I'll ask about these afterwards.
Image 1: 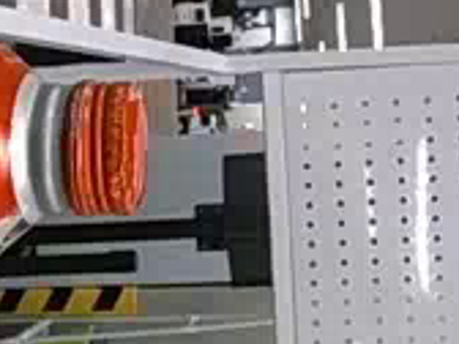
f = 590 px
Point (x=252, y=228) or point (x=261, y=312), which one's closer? Point (x=252, y=228).
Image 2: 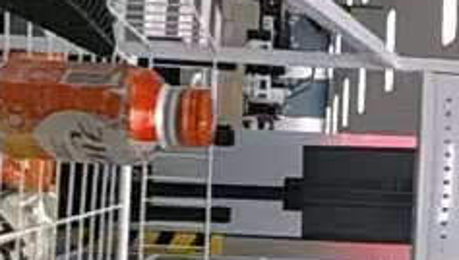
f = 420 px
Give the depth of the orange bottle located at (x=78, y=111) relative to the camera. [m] 0.26m.
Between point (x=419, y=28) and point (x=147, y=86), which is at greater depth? Point (x=419, y=28).
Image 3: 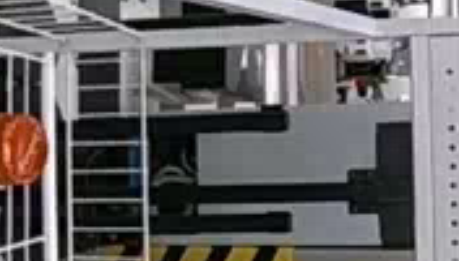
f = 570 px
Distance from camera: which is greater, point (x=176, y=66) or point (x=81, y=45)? Point (x=176, y=66).
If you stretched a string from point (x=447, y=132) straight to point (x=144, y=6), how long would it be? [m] 2.48m.
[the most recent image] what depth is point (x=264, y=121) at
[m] 1.01m.
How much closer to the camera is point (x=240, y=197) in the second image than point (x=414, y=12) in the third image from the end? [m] 3.78m.
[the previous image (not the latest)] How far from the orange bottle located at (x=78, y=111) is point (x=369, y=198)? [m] 1.29m.
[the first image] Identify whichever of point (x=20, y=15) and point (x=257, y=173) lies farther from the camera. Point (x=257, y=173).
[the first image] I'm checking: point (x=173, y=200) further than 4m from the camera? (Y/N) N.
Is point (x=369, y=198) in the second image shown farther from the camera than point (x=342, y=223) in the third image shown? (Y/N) N.
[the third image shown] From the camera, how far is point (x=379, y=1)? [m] 8.93m.
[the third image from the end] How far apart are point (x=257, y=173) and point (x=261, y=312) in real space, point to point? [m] 0.82m.
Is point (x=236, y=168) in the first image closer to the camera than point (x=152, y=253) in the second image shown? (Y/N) Y.
